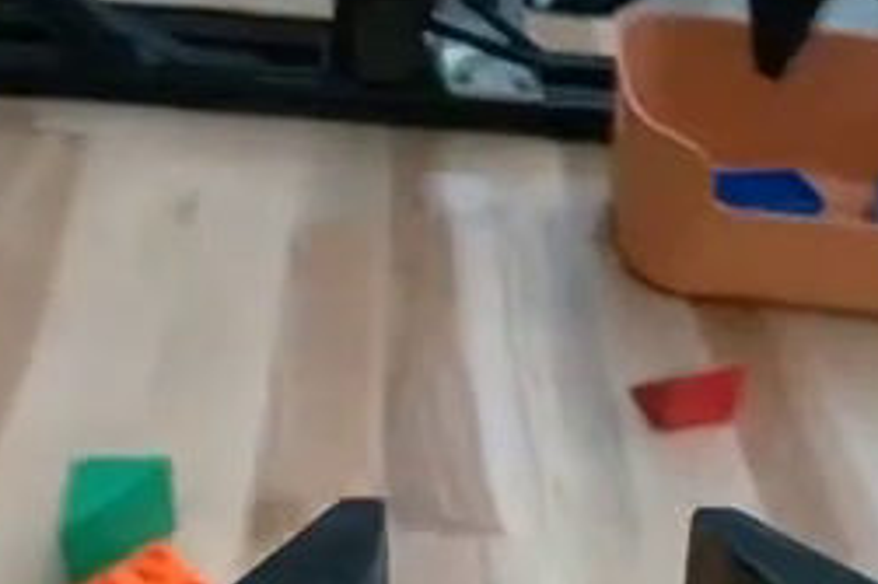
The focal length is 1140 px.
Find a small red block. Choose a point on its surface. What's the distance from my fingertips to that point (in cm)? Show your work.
Where the fingertips would meet: pixel (551, 552), depth ≈ 10.9 cm
Small red block: pixel (690, 400), depth ≈ 42.6 cm
Forward = object depth − fingertip depth = 42.6 − 10.9 = 31.7 cm
Right of the fingertips ≈ 8.3 cm
Down from the fingertips ≈ -0.3 cm
Distance = √(forward² + right² + down²) = √(31.7² + 8.3² + (-0.3)²) = 32.8 cm
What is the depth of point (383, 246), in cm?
50.4
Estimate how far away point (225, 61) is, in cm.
59.3
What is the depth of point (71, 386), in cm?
40.9
